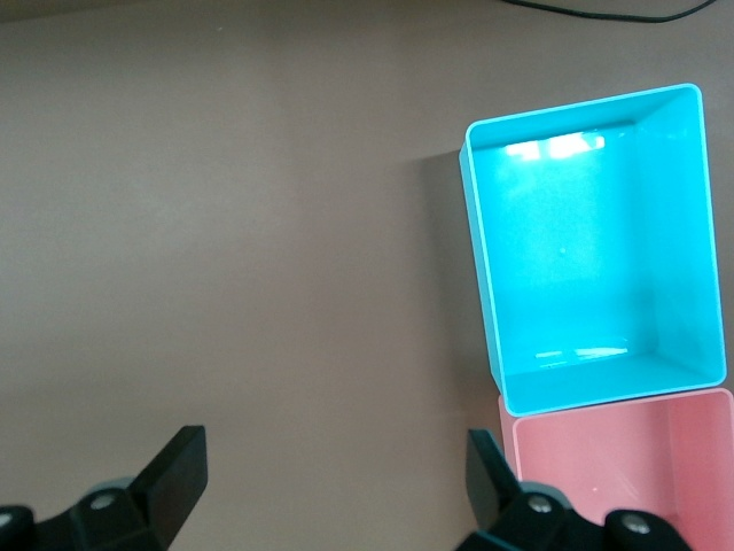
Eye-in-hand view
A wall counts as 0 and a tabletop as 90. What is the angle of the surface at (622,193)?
~90°
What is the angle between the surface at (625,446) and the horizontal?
~0°
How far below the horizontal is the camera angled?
~84°
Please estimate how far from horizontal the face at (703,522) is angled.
~82°
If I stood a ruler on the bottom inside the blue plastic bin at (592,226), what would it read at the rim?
~97mm
